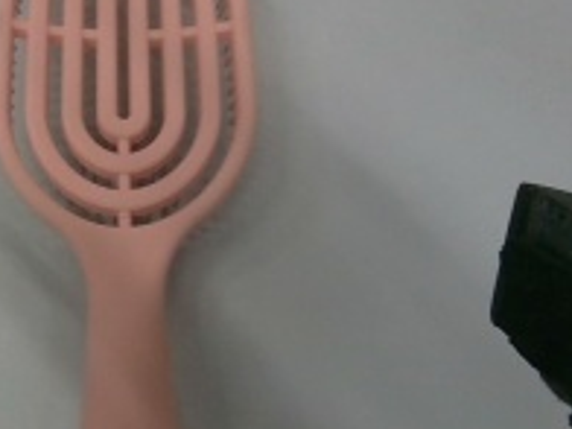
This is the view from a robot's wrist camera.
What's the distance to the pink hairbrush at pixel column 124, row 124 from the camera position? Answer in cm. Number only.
16.6
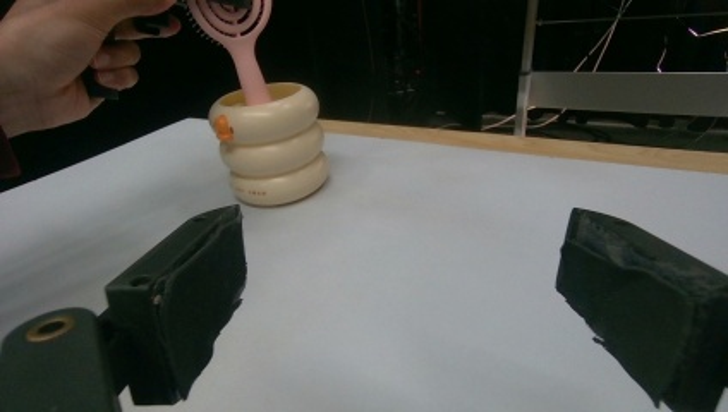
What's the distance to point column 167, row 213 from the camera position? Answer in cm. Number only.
37.8
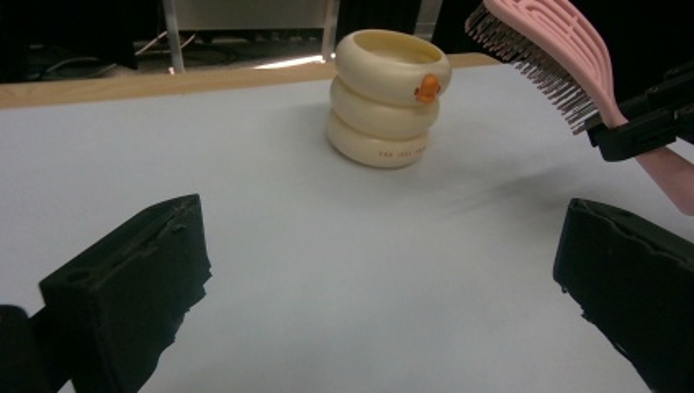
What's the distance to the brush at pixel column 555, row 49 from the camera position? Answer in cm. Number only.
21.7
